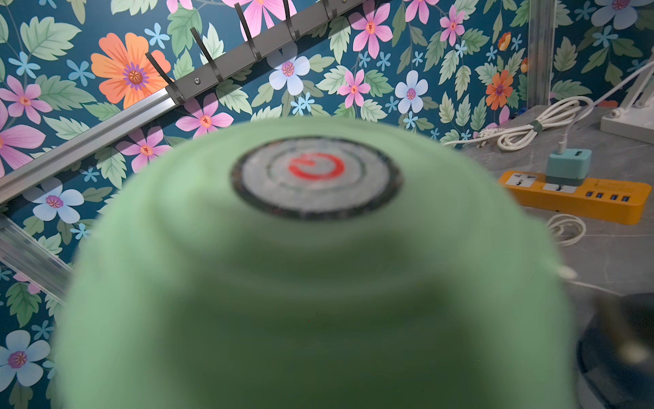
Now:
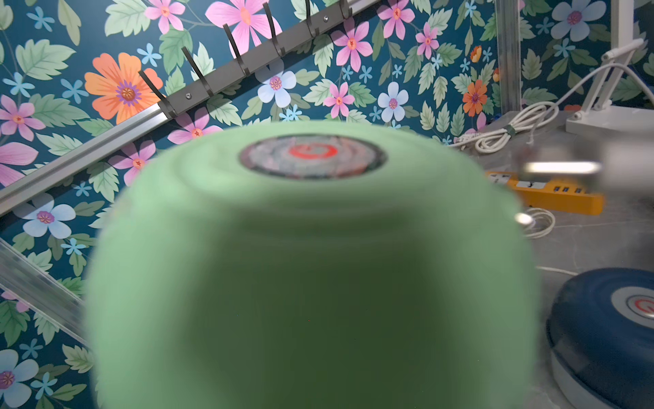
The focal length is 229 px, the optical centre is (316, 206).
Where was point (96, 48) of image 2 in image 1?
[102, 28]
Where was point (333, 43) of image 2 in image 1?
[351, 26]
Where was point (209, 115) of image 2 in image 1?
[219, 101]
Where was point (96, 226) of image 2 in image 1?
[104, 212]
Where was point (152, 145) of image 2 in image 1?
[160, 132]
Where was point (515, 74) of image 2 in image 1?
[546, 64]
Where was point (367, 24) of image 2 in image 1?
[388, 5]
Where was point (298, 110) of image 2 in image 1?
[311, 99]
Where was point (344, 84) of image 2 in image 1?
[361, 71]
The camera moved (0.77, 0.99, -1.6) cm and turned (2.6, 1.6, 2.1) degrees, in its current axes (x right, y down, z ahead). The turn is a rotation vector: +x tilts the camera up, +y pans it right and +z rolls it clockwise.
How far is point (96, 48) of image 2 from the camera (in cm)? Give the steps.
In image 1: (102, 28)
Lens distortion: small, but non-square pixels can throw off triangulation
Depth ≈ 37.7 cm
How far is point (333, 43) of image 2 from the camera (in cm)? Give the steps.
In image 1: (351, 26)
Lens distortion: small, but non-square pixels can throw off triangulation
Depth ≈ 49.1 cm
